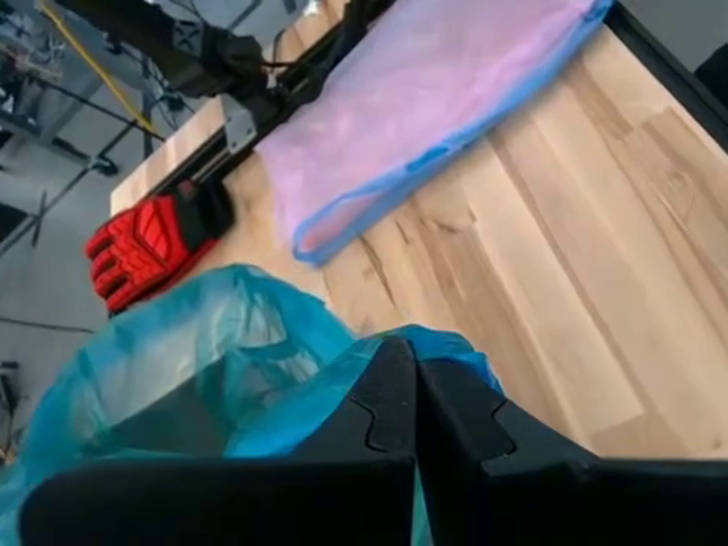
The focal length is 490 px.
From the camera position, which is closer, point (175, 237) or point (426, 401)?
point (426, 401)

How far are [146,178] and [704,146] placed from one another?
2.644 feet

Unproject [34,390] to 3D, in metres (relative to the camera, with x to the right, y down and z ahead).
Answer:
(-1.689, 0.602, 2.518)

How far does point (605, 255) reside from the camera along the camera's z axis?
15.05 inches

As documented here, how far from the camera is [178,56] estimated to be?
53.6cm

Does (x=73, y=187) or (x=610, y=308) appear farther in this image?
(x=73, y=187)

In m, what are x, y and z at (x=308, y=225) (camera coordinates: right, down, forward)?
(-0.060, -0.052, 0.535)

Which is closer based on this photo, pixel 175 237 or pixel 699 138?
pixel 699 138

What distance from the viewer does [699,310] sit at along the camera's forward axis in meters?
0.333

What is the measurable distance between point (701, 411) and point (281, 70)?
61.9cm

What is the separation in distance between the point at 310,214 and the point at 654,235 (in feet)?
1.120

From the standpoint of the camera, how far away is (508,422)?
0.220ft

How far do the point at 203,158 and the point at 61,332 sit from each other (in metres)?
2.275

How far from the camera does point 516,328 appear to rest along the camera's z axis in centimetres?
40.4

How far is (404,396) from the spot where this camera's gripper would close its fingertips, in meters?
0.035

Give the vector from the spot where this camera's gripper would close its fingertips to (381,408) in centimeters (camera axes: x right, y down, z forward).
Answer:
(-1.0, -0.1, -3.8)

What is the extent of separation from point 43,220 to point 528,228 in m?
3.529

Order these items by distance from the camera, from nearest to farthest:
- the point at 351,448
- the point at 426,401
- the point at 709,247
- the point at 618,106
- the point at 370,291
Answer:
the point at 351,448
the point at 426,401
the point at 709,247
the point at 618,106
the point at 370,291

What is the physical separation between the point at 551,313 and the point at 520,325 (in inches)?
1.03

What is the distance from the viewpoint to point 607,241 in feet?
1.263

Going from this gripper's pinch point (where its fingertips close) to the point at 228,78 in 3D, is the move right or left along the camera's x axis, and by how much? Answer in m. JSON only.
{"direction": "left", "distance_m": 0.171}

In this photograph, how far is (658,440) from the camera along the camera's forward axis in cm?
32.3

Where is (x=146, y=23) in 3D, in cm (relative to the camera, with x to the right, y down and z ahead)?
(-22.2, -25.4, 50.3)

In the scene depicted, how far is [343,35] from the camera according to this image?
1.944 ft

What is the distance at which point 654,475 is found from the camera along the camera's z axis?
0.113ft

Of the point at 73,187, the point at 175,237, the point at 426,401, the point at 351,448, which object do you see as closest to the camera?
the point at 351,448

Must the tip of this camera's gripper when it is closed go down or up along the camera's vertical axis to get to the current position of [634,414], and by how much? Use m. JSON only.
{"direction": "down", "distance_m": 0.079}
